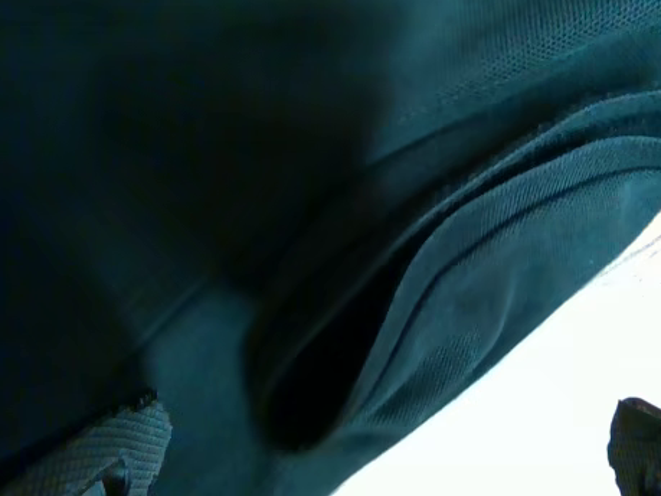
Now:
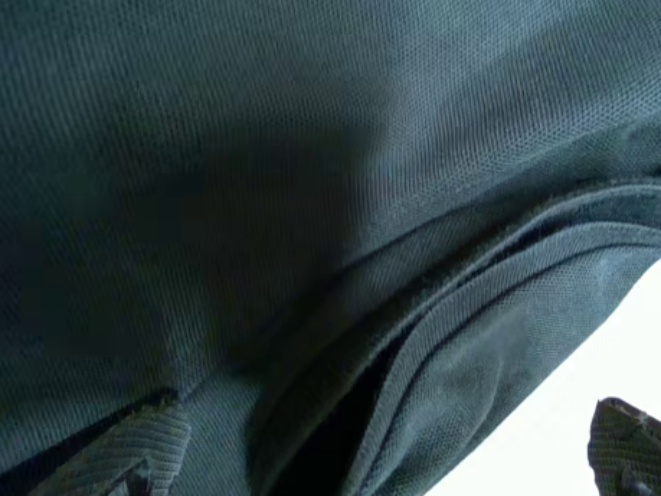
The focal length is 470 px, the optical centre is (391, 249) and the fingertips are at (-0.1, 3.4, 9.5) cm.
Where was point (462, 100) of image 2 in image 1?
out of view
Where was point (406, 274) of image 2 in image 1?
[422, 181]
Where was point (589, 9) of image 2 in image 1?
out of view
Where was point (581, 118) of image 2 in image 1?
[628, 7]
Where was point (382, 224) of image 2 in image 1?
[399, 124]
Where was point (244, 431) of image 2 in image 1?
[240, 347]
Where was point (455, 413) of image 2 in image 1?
[466, 334]
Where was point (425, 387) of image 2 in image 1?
[437, 303]
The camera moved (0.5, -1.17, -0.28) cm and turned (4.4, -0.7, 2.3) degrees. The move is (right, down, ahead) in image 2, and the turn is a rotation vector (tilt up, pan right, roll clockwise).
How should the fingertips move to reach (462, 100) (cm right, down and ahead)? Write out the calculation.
In image 1: out of view, so can't triangulate
Depth ≈ 9.8 cm
Right of the camera = (x − centre x) × depth / focal length = (462 − 391) × 9.8 / 470 = 1.5 cm
Down from the camera = (y − centre y) × depth / focal length = (100 − 249) × 9.8 / 470 = -3.1 cm
From the fingertips = (right, down, depth) − fingertips = (1.5, -3.1, 9.8) − (-0.1, 3.4, 9.5) = (1.6, -6.5, 0.3) cm
Between the fingers? no
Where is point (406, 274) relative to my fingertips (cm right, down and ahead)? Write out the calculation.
In image 1: (422, 181)
Lens distortion: small
Without the rotation = (422, 181) rotated by (-4.4, 0.7, -2.3) degrees = (425, 216)
Parallax in y = 216 − 274 = -58 px
Pixels from centre = 216 − 249 = -33 px
Depth = (focal length × move down − pixels from centre × move ahead) / parallax = (470 × (-1.17) − (-33) × (-0.28)) / (-58) = (-549.9 − 9.24) / (-58) = -559.14 / (-58) = 9.6 cm
Right of the camera = (x − centre x) × depth / focal length = (406 − 391) × 9.6 / 470 = 0.3 cm
Down from the camera = (y − centre y) × depth / focal length = (274 − 249) × 9.6 / 470 = 0.5 cm
From the fingertips = (right, down, depth) − fingertips = (0.3, 0.5, 9.6) − (-0.1, 3.4, 9.5) = (0.4, -2.9, 0.1) cm
Between the fingers? no
